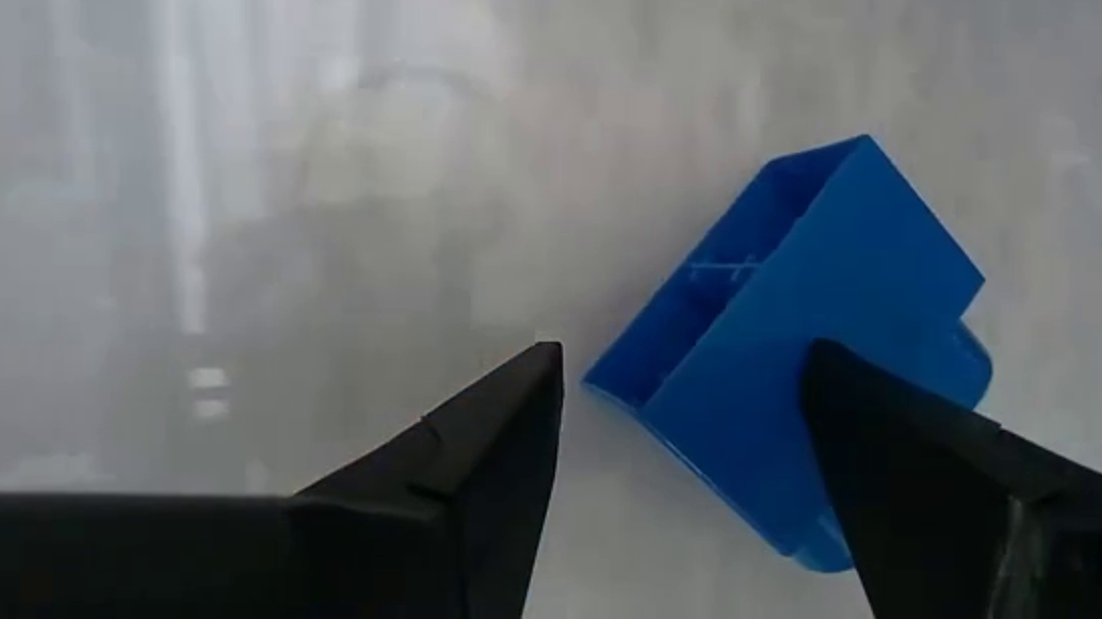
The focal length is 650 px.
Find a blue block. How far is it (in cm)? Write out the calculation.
Location: (829, 258)
Endpoints: (708, 483), (934, 216)
Apparent span = √((934 - 708)² + (483 - 216)²) = 350 px
True span ≈ 6.0 cm
Depth = focal length × true span / apparent span = 650 × 6.0 / 350 = 11.1 cm
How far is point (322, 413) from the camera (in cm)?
10.8
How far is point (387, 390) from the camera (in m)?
0.112
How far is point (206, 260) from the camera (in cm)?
10.2
